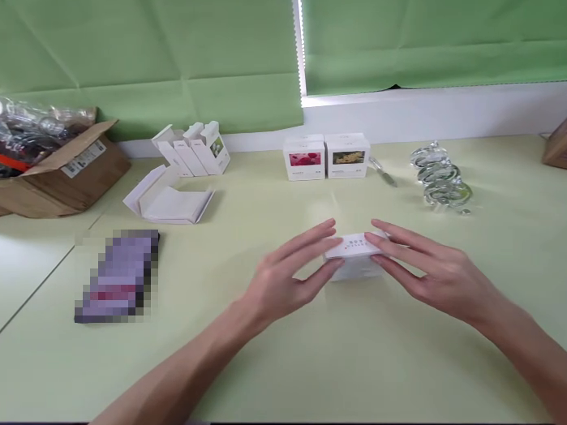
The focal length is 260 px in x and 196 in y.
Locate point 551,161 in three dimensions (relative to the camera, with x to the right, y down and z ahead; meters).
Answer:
(0.555, -0.139, 0.491)

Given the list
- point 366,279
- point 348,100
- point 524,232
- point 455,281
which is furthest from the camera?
point 348,100

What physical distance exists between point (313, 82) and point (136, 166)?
0.514 m

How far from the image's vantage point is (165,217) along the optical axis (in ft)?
1.621

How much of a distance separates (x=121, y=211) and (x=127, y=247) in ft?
0.410

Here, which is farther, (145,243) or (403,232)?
(145,243)

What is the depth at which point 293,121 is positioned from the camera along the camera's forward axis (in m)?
0.523

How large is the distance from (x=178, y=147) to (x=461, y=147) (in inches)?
24.80

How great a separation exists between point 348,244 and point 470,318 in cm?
13.7

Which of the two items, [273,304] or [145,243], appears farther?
[145,243]

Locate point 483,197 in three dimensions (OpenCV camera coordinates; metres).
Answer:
(0.369, -0.036, 0.457)

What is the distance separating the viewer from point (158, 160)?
0.654 metres

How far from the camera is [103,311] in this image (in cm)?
39.6

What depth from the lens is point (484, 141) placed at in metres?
0.566

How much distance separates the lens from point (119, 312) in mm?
405

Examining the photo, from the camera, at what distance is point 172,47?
0.429 m

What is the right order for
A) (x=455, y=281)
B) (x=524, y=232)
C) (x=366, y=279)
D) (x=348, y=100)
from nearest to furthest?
(x=455, y=281), (x=366, y=279), (x=524, y=232), (x=348, y=100)

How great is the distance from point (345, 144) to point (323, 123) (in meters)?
0.127

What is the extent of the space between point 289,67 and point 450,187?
0.414 meters

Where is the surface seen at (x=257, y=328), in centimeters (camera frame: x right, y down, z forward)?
(-2.6, 15.3, 29.5)

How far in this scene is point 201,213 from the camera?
49.4cm

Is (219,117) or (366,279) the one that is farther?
(219,117)

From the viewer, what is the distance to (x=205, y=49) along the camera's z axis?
16.78 inches
